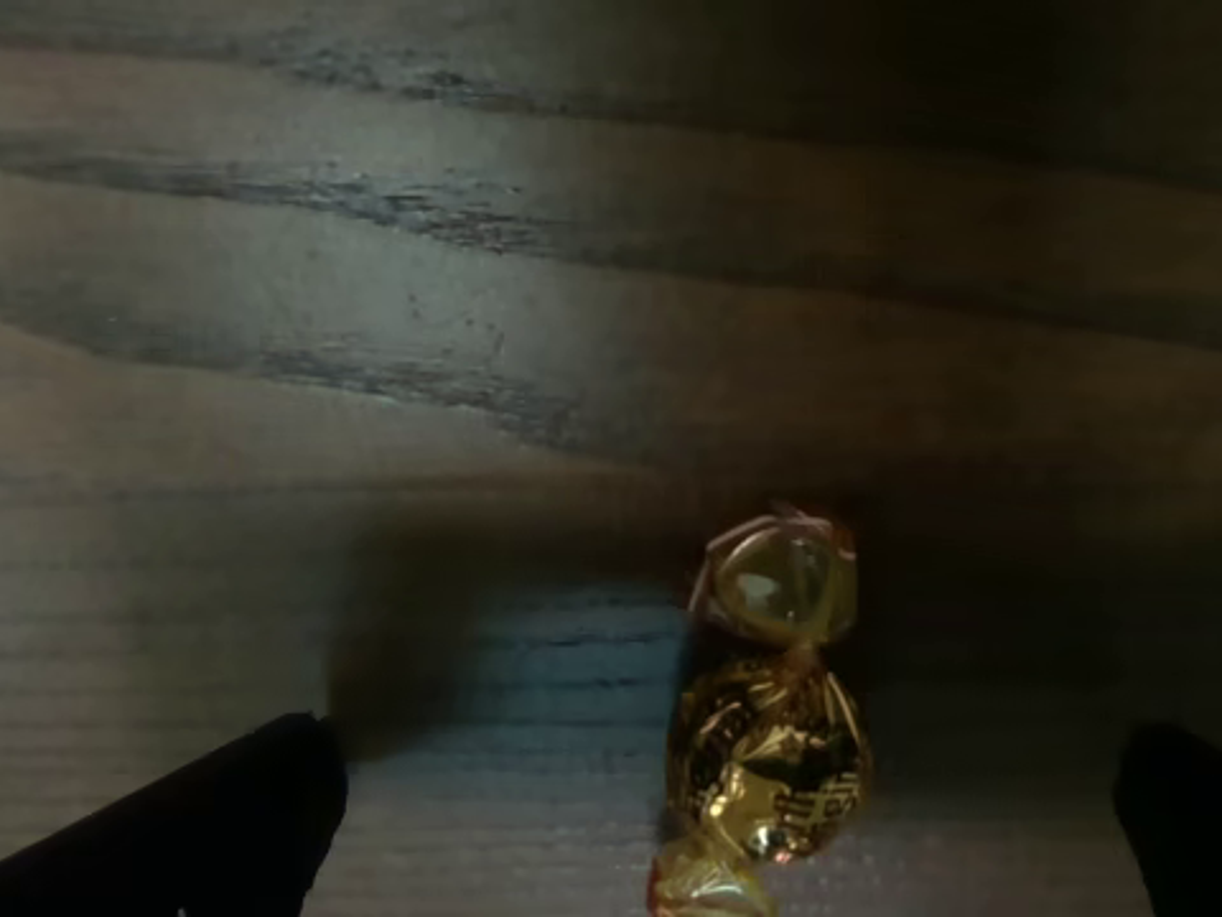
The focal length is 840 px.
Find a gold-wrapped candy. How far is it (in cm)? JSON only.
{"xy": [770, 714], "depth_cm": 8.7}
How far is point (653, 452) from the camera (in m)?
0.089
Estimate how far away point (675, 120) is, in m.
0.079
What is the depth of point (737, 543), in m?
0.089
